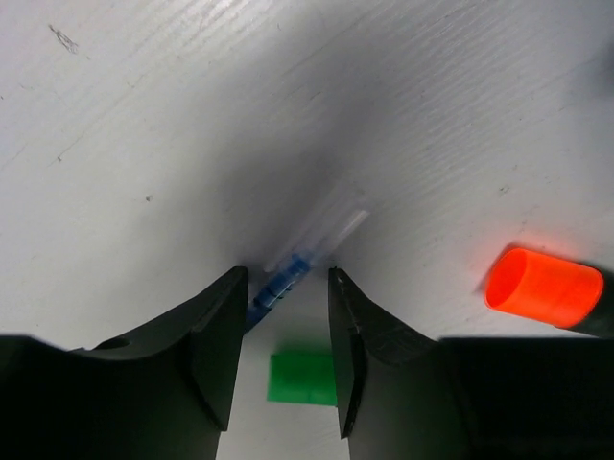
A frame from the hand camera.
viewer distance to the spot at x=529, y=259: 0.131 m
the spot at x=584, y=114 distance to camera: 0.116 m
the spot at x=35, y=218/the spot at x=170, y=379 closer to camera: The spot at x=170, y=379
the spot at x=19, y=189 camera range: 0.133 m
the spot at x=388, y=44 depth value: 0.107 m
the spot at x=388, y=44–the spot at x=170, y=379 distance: 0.102 m
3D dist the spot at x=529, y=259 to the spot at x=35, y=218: 0.180 m
